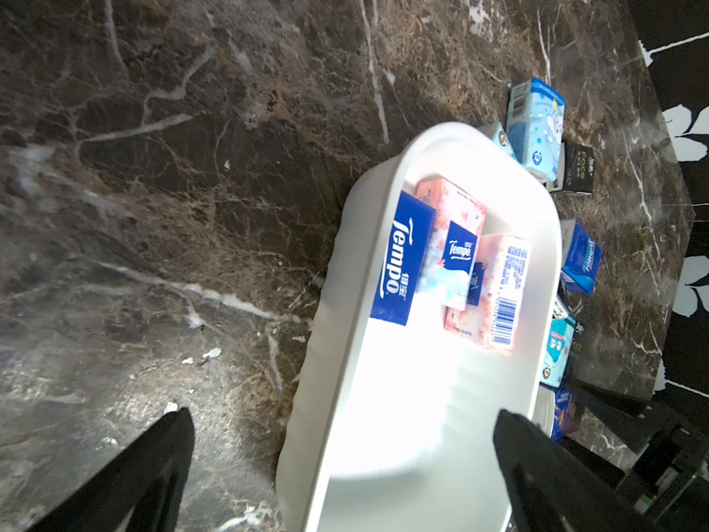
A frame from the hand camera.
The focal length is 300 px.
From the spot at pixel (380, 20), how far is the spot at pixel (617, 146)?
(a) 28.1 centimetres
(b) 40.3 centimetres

b

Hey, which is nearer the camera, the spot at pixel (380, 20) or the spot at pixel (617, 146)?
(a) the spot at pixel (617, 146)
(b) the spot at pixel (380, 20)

b

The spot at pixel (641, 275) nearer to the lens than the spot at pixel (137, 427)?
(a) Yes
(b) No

b

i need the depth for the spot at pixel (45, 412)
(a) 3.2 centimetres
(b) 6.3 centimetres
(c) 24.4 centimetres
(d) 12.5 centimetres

d

